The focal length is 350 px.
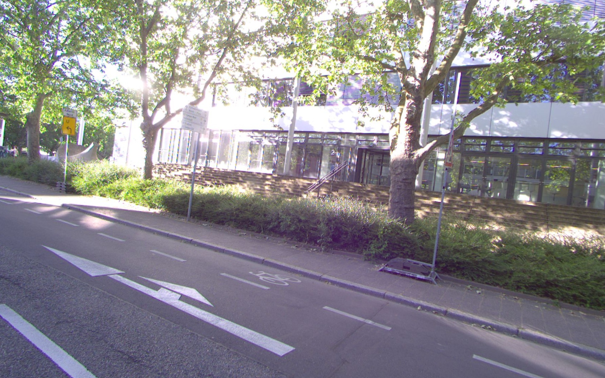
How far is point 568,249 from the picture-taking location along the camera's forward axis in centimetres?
789

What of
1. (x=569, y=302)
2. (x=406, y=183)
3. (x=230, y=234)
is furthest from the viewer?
(x=230, y=234)

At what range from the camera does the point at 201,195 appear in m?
11.9

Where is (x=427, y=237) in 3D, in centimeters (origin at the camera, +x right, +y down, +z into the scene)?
(303, 114, 858)

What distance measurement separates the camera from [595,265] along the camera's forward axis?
6.95 meters

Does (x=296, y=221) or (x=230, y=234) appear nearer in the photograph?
(x=296, y=221)

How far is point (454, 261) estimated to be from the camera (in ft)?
24.5

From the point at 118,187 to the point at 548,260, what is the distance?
1388 cm

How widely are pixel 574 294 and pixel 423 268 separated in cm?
257

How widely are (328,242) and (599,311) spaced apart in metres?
5.34

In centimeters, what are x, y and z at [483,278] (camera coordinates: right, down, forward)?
(369, 175, 727)

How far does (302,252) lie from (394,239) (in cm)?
219

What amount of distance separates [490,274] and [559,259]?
1.81m

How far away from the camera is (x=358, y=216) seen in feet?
29.5

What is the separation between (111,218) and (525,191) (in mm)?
21244

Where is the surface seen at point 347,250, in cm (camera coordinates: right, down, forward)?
(111, 148, 875)

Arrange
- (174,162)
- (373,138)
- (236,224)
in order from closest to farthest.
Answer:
(236,224) → (373,138) → (174,162)

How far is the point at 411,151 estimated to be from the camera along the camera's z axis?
872 cm

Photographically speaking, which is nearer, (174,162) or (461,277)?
(461,277)

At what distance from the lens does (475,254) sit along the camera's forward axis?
24.9 ft

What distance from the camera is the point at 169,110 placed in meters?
15.3

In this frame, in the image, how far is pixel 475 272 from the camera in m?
7.31

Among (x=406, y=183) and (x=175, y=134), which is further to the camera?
(x=175, y=134)
